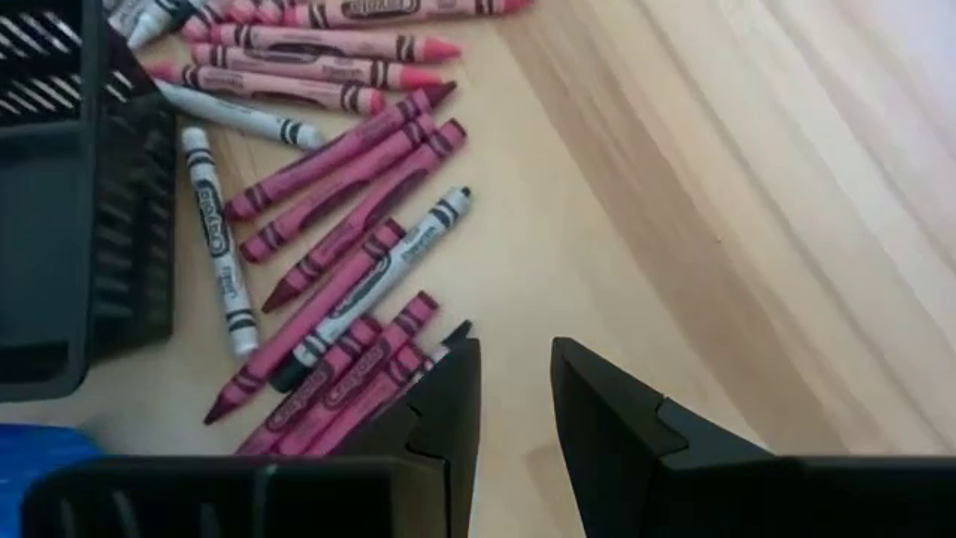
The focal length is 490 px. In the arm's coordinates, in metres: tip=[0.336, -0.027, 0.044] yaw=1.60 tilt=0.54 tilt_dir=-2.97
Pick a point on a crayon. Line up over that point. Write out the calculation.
Crayon: pixel (247, 381)
Spot straight below the gripper: (521, 357)
Offset right in the picture ≈ -0.089 m
Offset up in the picture ≈ -0.009 m
Picture right, in the arm's axes = (cos(yaw), sin(yaw)) = (cos(1.60), sin(1.60)) = (-0.029, 1.000)
Picture up, in the arm's axes = (-sin(yaw), cos(yaw)) = (-1.000, -0.029)
Move = offset right · picture right + offset up · picture up = -0.089 · (-0.029, 1.000) + (-0.009) · (-1.000, -0.029) = (0.012, -0.089) m
Target = tip + move = (0.336, -0.027) + (0.012, -0.089) = (0.348, -0.116) m
Length of the move = √(0.012² + (-0.089)²) = 0.090 m
Lined up to begin with (within 0.02 m)? 0.090 ≥ 0.02, so no
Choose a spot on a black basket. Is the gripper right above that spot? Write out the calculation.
Black basket: pixel (87, 118)
Spot straight below the gripper: (521, 357)
Offset right in the picture ≈ -0.111 m
Offset up in the picture ≈ 0.059 m
Picture right, in the arm's axes = (cos(yaw), sin(yaw)) = (cos(1.60), sin(1.60)) = (-0.029, 1.000)
Picture up, in the arm's axes = (-sin(yaw), cos(yaw)) = (-1.000, -0.029)
Move = offset right · picture right + offset up · picture up = -0.111 · (-0.029, 1.000) + 0.059 · (-1.000, -0.029) = (-0.056, -0.113) m
Target = tip + move = (0.336, -0.027) + (-0.056, -0.113) = (0.280, -0.140) m
Length of the move = √((-0.056)² + (-0.113)²) = 0.126 m
Lined up (within 0.02 m)? 0.126 ≥ 0.02, so no
